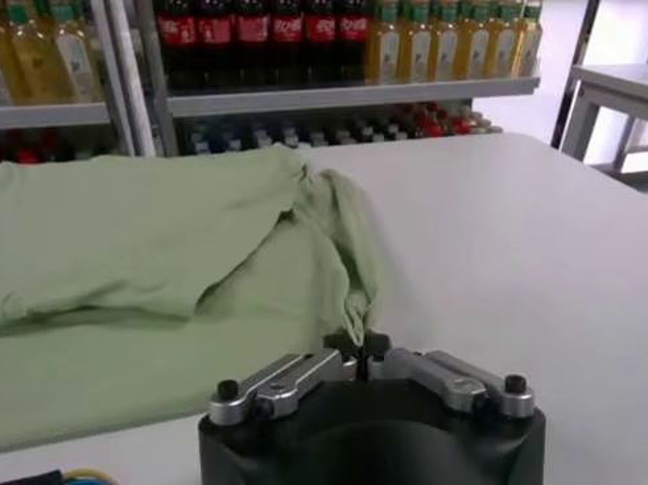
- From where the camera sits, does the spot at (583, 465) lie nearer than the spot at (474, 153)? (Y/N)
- Y
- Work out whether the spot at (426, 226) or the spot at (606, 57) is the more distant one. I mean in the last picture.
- the spot at (606, 57)
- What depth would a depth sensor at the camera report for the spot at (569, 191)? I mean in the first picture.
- about 35.6 cm
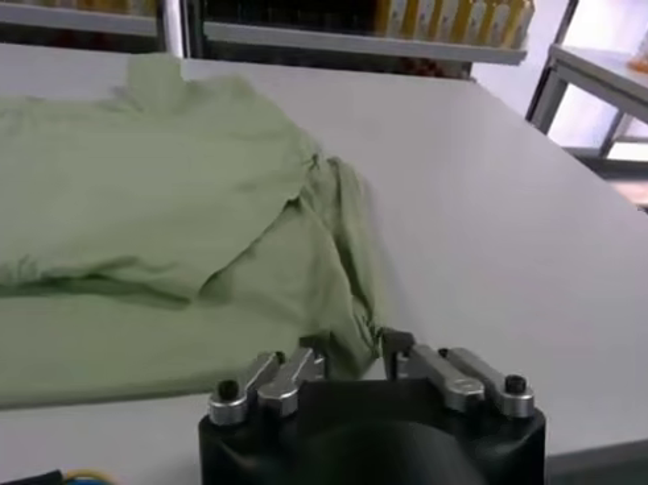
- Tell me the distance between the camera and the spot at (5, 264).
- about 25.7 cm
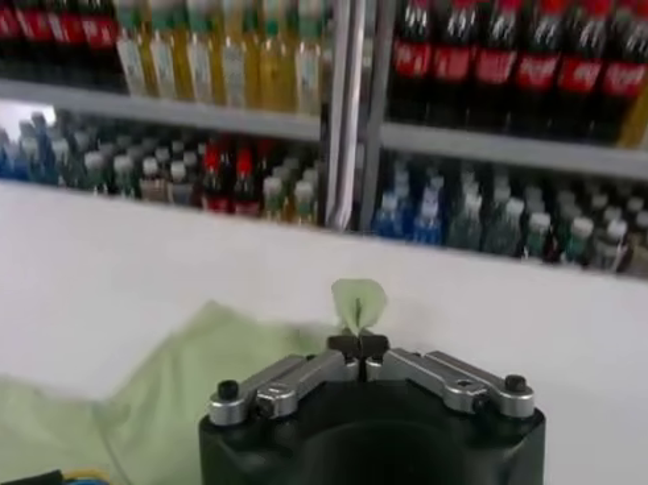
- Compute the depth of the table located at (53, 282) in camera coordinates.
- about 28.7 cm
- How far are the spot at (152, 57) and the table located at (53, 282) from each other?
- about 73.0 cm
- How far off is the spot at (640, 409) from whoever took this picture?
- about 21.4 cm
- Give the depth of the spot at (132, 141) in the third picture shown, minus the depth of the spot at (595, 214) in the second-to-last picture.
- 72.8 cm
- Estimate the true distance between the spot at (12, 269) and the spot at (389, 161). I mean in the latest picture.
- about 84.2 cm
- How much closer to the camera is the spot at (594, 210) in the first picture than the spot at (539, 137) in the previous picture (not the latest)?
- 20.7 cm
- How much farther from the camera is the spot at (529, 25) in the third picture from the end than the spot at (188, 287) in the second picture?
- 74.0 cm
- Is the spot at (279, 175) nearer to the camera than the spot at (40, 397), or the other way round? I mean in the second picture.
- the spot at (40, 397)
